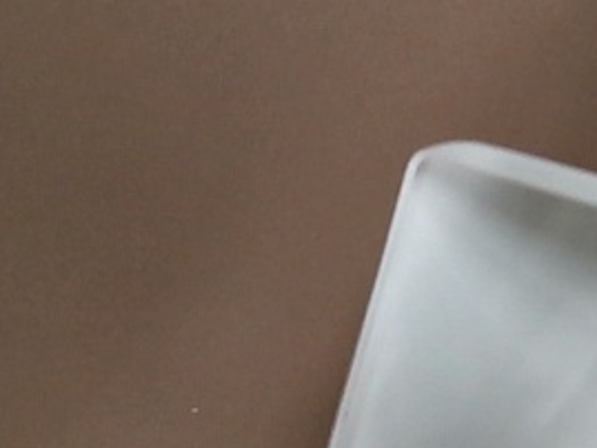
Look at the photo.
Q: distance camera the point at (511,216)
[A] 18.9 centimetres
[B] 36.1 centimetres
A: A
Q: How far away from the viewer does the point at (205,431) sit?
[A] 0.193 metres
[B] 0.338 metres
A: B
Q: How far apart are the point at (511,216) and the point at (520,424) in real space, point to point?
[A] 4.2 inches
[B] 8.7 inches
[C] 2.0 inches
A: C
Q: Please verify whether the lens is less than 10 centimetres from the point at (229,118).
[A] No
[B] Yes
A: A
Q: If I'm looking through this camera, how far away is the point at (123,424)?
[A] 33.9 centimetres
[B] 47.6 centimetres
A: A
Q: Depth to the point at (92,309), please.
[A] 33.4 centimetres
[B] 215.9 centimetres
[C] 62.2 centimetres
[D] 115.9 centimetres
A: A
